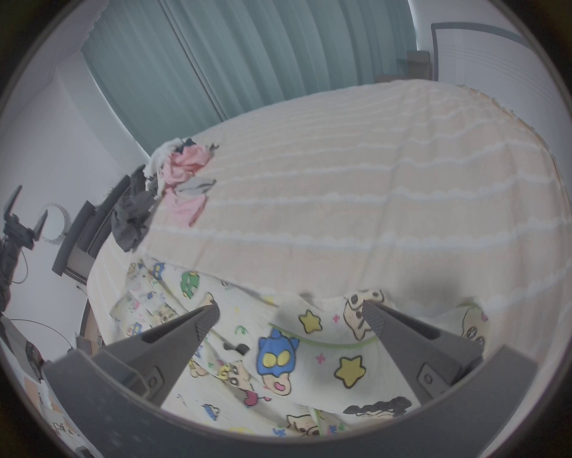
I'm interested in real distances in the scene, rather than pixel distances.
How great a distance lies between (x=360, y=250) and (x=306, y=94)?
4.540ft

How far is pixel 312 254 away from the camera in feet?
0.619

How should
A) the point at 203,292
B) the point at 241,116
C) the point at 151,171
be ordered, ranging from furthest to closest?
the point at 241,116 → the point at 151,171 → the point at 203,292

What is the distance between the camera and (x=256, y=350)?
0.113m

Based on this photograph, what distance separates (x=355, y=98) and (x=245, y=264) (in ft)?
2.421

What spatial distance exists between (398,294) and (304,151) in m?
0.331

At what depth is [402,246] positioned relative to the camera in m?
0.152

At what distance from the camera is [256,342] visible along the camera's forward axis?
0.118 m

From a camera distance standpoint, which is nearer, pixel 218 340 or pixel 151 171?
pixel 218 340

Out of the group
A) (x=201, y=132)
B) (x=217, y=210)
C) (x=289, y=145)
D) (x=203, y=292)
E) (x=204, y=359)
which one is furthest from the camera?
(x=201, y=132)

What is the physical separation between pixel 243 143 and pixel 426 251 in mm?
596

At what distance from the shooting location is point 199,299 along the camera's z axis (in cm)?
18.9

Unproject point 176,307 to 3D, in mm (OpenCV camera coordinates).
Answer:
(-163, 115, 183)

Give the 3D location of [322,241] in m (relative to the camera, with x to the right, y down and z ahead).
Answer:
(0.047, 0.016, 0.195)

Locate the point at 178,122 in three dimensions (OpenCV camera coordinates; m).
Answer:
(-1.210, -1.202, 1.289)

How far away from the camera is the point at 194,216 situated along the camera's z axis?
31.6 centimetres

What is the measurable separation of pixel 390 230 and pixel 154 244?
0.505 meters

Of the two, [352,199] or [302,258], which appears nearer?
[302,258]

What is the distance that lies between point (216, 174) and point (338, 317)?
1.525 feet

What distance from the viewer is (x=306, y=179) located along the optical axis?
274 millimetres

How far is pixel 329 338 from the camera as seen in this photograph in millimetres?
109

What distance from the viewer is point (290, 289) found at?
0.171 meters

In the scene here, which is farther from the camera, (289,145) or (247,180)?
(289,145)
